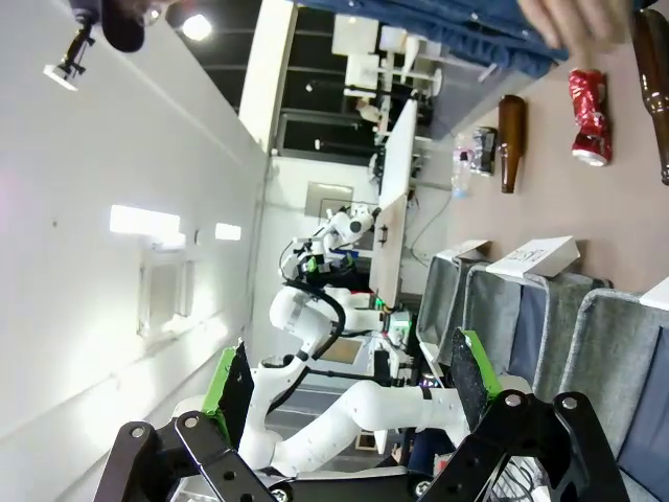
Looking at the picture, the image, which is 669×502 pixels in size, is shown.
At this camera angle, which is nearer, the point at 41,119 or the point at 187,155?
the point at 41,119

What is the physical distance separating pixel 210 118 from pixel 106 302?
1984 mm

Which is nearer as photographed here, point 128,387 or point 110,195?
point 110,195

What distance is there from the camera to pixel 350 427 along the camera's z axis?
91.6 centimetres

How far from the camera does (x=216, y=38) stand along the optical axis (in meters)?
4.467

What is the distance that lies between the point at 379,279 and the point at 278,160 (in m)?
3.293

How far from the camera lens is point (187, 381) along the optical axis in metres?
3.156

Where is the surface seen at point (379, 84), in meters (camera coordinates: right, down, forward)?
(0.484, -2.057, 4.188)

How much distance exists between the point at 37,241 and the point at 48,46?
34.31 inches

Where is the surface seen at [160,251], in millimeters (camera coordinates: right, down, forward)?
(-1305, -42, 2570)

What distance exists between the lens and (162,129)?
2.386 metres

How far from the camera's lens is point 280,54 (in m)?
4.597

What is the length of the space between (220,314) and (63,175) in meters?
2.718

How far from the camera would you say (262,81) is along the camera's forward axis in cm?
468.6

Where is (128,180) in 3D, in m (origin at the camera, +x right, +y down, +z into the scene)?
(-1.289, -0.469, 2.045)

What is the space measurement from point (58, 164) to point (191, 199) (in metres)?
1.636

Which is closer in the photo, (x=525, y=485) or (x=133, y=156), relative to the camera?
(x=525, y=485)

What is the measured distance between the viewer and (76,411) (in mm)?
1579

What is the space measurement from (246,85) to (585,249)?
507.2 centimetres

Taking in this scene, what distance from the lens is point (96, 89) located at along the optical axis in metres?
1.560

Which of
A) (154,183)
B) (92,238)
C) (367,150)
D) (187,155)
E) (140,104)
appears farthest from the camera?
(367,150)

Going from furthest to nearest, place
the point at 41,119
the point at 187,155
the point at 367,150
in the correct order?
the point at 367,150 > the point at 187,155 > the point at 41,119

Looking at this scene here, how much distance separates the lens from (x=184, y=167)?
110.61 inches
